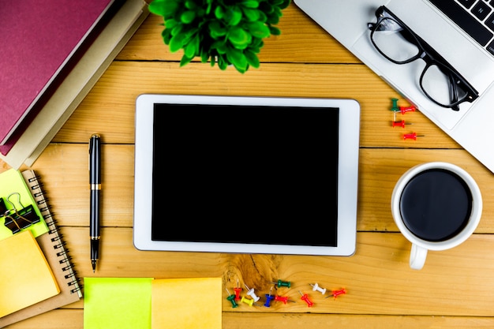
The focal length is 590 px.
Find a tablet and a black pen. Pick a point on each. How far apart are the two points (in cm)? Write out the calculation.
Tablet: pixel (245, 174), depth ≈ 61.9 cm
Black pen: pixel (94, 196), depth ≈ 64.1 cm
Difference across the image ≈ 16.6 cm
Depth difference = 64.1 − 61.9 = 2.2 cm
Straight-line distance = √(difference across the image² + depth difference²) = √(16.6² + 2.2²) = 16.7 cm
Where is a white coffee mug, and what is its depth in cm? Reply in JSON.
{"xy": [435, 208], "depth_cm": 60.9}
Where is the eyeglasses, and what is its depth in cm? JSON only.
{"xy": [417, 49], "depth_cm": 61.4}
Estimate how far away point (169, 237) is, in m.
0.626
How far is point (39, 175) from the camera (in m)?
0.650
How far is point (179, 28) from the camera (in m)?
0.502
